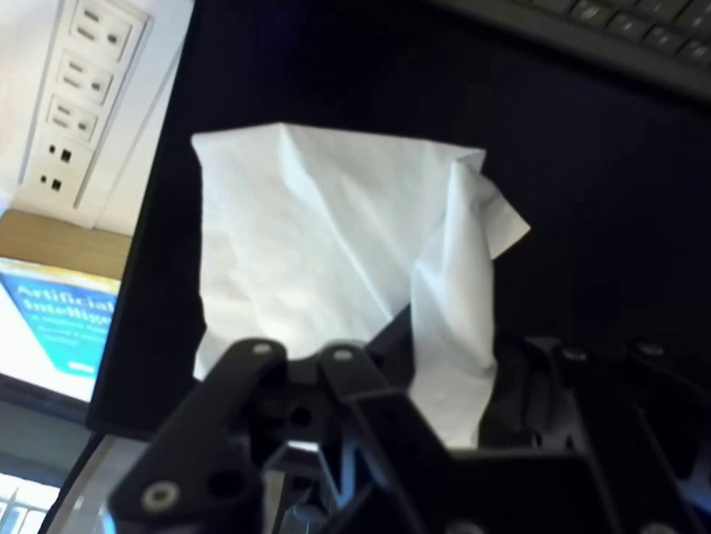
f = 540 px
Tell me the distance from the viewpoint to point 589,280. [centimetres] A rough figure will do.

Around 29 centimetres.

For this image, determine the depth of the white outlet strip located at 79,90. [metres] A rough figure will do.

About 0.31 metres.

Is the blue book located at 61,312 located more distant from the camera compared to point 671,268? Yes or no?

Yes.

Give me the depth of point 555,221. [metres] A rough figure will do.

Somewhere near 0.28 metres.

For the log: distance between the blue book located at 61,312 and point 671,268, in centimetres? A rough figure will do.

Approximately 45 centimetres.

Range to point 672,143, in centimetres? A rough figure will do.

Around 28 centimetres.

